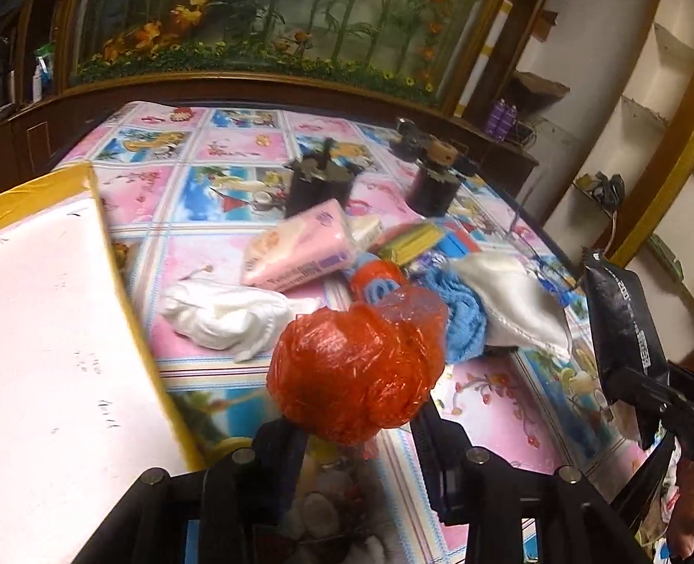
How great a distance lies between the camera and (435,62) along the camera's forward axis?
1237 millimetres

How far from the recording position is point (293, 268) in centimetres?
20.2

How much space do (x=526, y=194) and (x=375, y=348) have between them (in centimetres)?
193.8

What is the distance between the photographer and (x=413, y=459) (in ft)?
0.532

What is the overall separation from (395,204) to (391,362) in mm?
335

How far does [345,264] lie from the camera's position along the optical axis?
0.672ft

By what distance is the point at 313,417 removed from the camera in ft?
0.273

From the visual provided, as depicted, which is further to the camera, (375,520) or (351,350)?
(375,520)

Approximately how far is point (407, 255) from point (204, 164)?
0.929 feet

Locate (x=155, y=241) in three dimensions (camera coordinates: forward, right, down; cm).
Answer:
(23.7, -16.7, -3.9)

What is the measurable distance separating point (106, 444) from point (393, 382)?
0.516ft

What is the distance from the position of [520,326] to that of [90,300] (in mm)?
283

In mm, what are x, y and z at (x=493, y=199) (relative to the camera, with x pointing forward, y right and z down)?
(539, 276, -163)

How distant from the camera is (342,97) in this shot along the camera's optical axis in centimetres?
119.8

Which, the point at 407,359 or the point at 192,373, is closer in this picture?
the point at 407,359

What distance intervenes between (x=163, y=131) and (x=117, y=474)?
0.500 meters

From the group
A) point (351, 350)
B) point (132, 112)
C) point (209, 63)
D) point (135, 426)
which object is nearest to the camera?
point (351, 350)

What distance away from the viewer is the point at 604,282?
0.138 meters

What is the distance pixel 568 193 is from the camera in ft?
3.767

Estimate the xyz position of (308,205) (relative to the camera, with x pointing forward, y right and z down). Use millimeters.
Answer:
(274, -34, -68)

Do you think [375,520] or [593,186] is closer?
[375,520]

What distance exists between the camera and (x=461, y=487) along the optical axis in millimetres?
65

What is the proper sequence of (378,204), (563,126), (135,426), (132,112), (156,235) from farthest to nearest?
(563,126) > (132,112) > (378,204) > (156,235) > (135,426)
